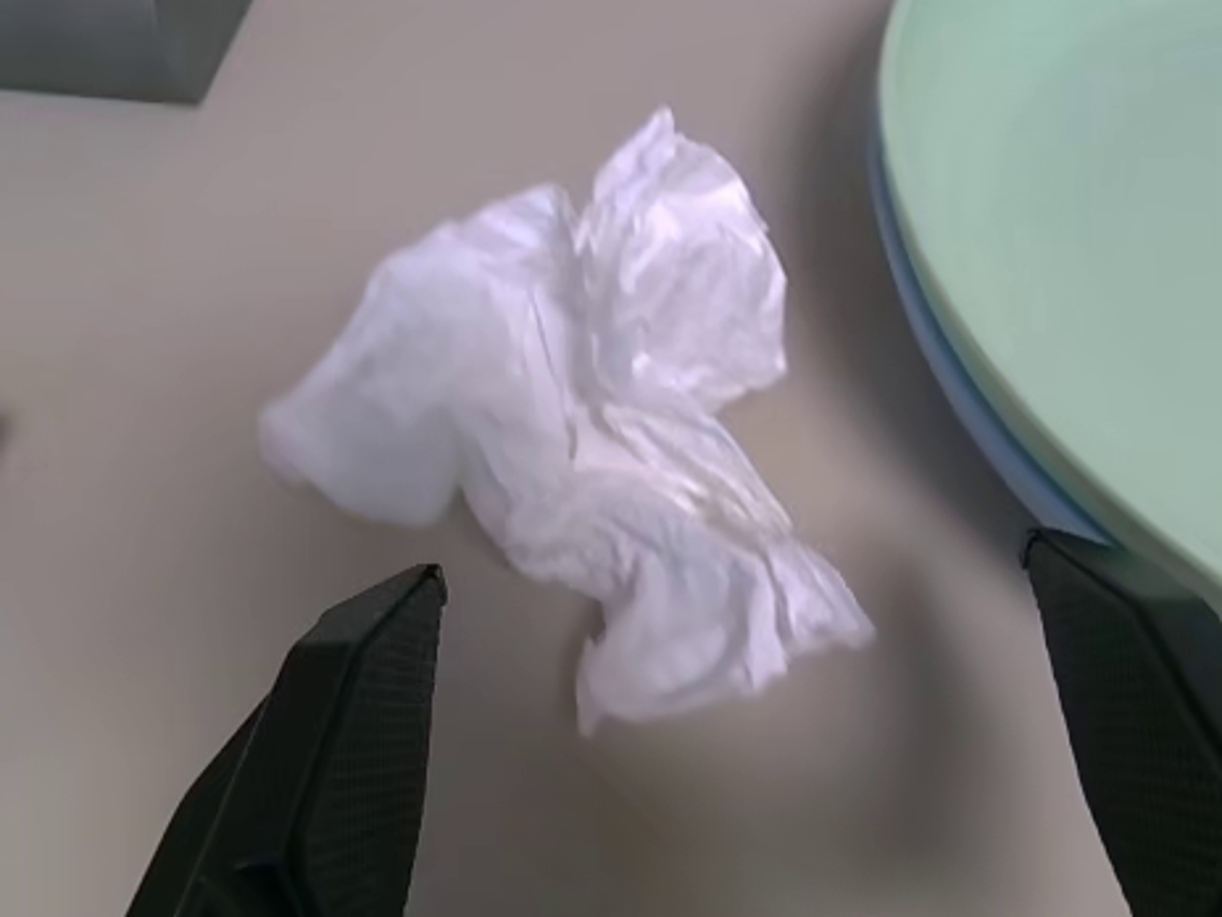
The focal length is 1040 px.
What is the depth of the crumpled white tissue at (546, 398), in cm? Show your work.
Actual size ≈ 7.7 cm
Edges: (453, 222), (708, 704)
Apparent size = √((708 - 453)² + (704 - 222)²) = 545 px
Distance from the camera = focal length · actual size / apparent size = 1040 · 7.7 / 545 = 14.7 cm
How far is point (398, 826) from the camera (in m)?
0.104
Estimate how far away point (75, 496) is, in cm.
16.0
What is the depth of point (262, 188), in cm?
19.0
